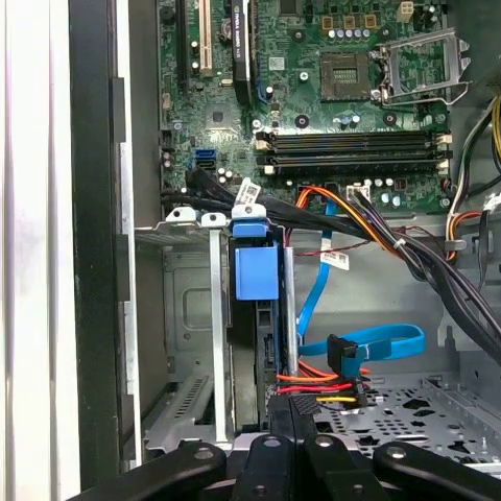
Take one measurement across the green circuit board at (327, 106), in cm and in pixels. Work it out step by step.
Physical span ~ 24.1 cm
Opposite edges: (161, 106), (446, 106)
Span in pixels = 446 - 161 = 285 px
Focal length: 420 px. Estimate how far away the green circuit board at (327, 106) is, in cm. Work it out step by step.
Depth = focal length * physical span / span in pixels = 420 * 24.1 / 285 = 35.5 cm
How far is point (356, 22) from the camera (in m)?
0.353
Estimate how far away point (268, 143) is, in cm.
33.8
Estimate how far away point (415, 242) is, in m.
0.298
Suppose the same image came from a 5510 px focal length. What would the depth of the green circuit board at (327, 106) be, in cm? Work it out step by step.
Depth = focal length * physical span / span in pixels = 5510 * 24.1 / 285 = 465.9 cm
